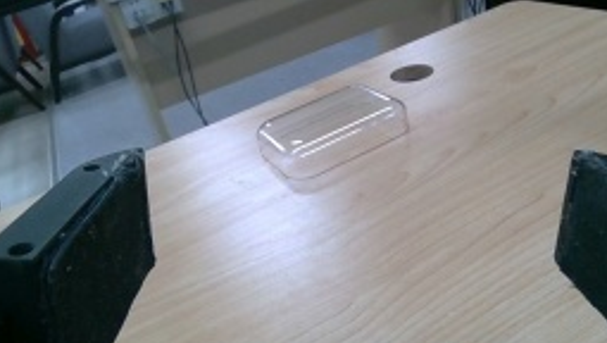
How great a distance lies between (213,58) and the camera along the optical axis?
1.233 metres

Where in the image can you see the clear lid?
(334, 129)

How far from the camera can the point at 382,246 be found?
1.188ft

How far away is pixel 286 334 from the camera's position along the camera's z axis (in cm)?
31.5

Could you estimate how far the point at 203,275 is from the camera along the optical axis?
38.2 centimetres

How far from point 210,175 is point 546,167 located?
30.2 cm

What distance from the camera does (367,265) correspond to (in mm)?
350

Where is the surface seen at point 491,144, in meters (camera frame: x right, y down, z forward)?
(0.162, -0.024, 0.444)

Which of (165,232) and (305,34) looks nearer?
(165,232)

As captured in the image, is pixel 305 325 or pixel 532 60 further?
pixel 532 60

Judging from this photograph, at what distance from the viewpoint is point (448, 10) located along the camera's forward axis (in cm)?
151.3

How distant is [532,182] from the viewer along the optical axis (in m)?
0.387

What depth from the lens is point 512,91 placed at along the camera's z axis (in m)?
0.517

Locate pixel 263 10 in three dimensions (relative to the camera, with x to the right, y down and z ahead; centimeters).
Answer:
(-9.6, -38.1, 122.0)

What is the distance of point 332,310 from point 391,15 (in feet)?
4.041

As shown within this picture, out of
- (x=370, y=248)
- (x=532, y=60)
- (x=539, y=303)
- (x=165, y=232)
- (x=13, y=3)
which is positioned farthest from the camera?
(x=13, y=3)

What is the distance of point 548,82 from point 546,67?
3.7 cm

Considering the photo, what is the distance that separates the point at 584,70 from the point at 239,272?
1.328 feet
